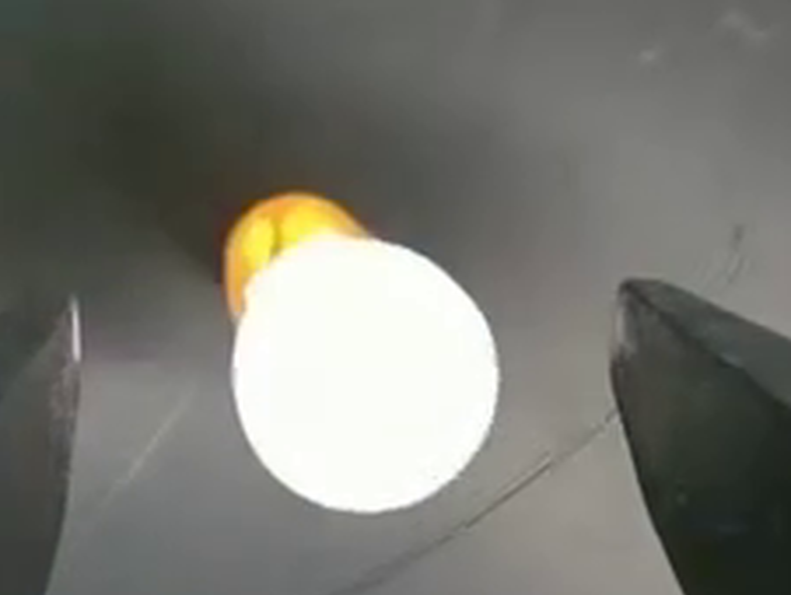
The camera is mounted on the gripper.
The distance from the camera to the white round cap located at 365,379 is 12.5 centimetres.
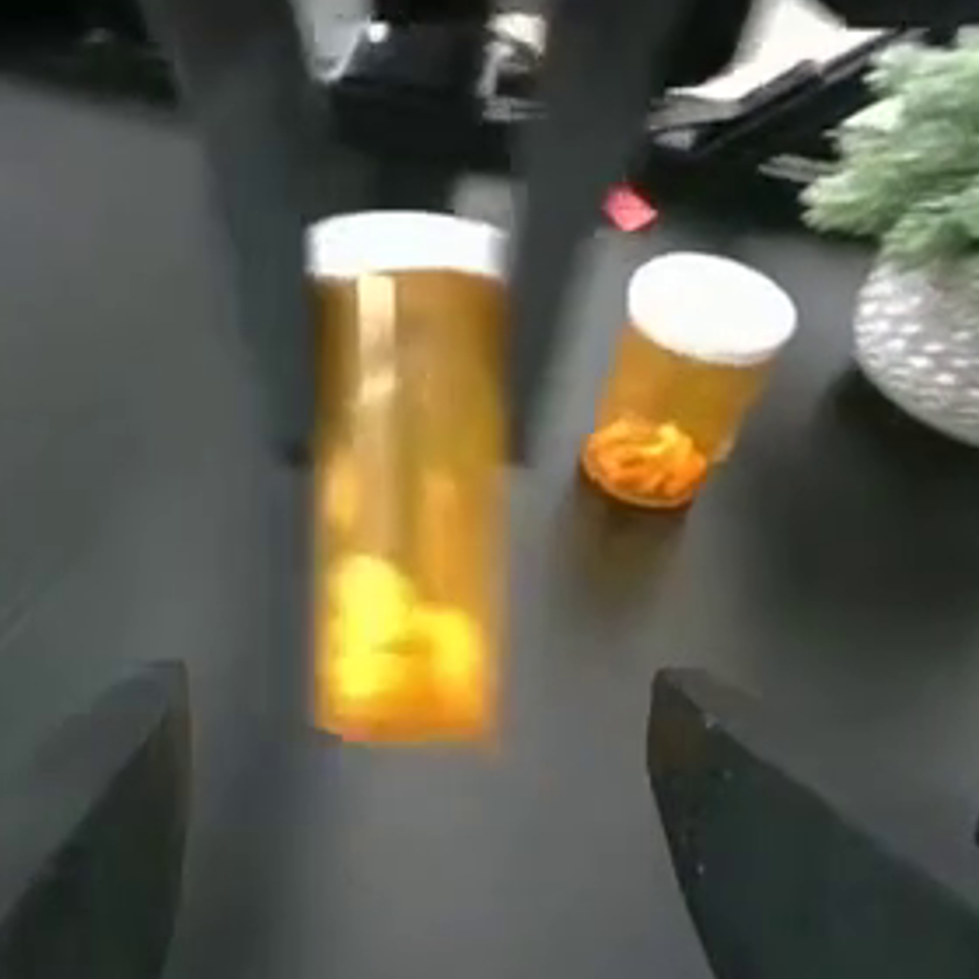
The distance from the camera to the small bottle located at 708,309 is 31.7 centimetres.
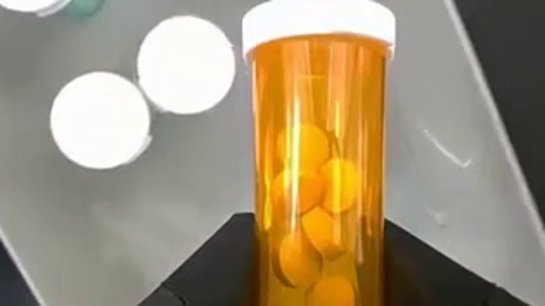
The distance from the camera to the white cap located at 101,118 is 14.7 centimetres.
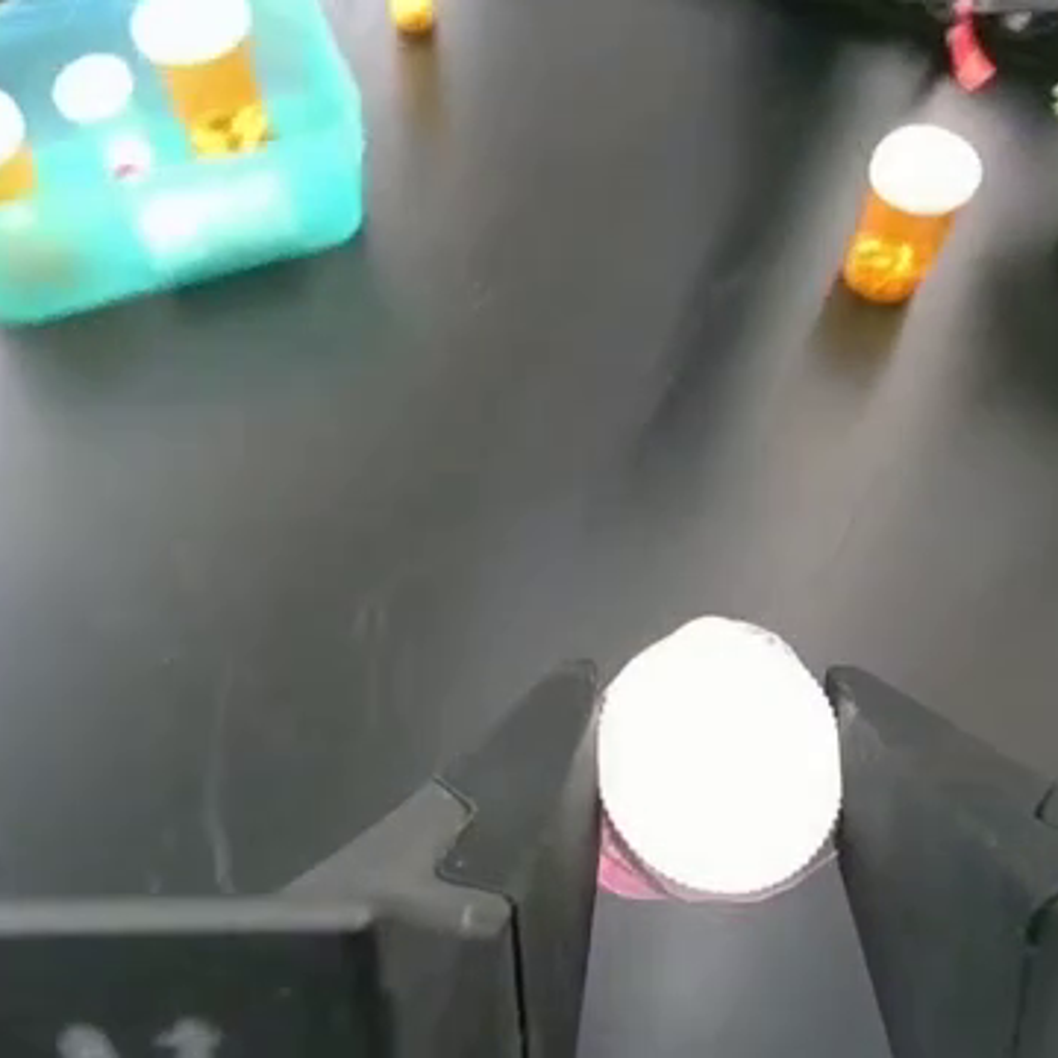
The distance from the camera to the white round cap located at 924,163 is 40.6 centimetres.
